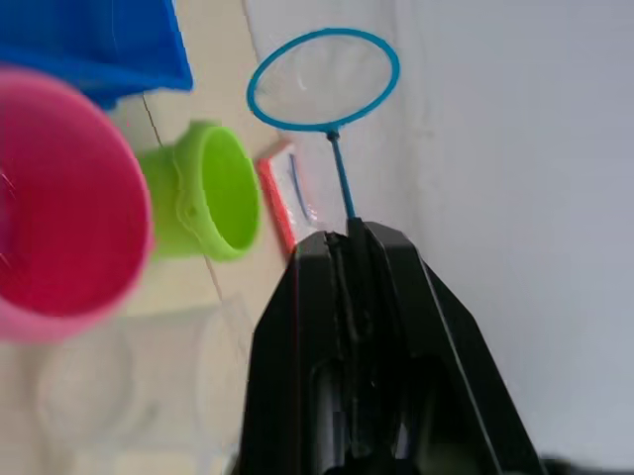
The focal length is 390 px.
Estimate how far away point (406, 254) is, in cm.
7.1
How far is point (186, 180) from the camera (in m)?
0.257
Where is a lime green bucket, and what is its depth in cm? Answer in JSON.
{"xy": [183, 187], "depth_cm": 25.7}
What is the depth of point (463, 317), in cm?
6.4
